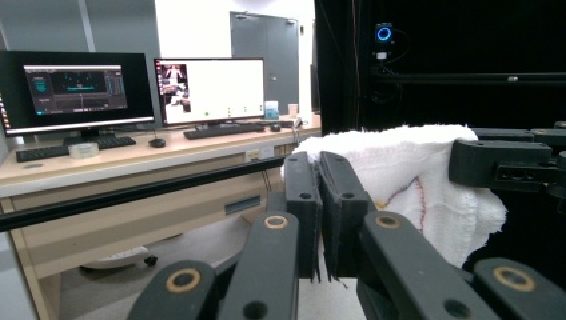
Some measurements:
Is the surface at (31, 42) in excess of 0.8 m from the lens? Reply YES or NO.
YES.
Judging from the image, how far is the surface at (474, 191) from the surface at (31, 42) (metres)? Leave out the unit.
1.88
what is distance of the surface at (302, 87) to the camera
Report lengths in metres. Leave out the unit.
5.04
Which is closer to the camera if you compare the surface at (180, 148) and the surface at (474, 191)?
surface at (474, 191)
Please estimate how far the surface at (302, 87) lies from the surface at (322, 60). Report lengths in metres. Leave out the unit.
3.85
I'm checking: the surface at (322, 60) further than 2.3 m from the camera? Reply YES or NO.
NO.
what depth is the surface at (144, 242) at
Report lengths in metres. Leave out the unit.
1.30
The surface at (180, 148) is how far from the surface at (144, 242) (metres)? Leave out the unit.
0.45
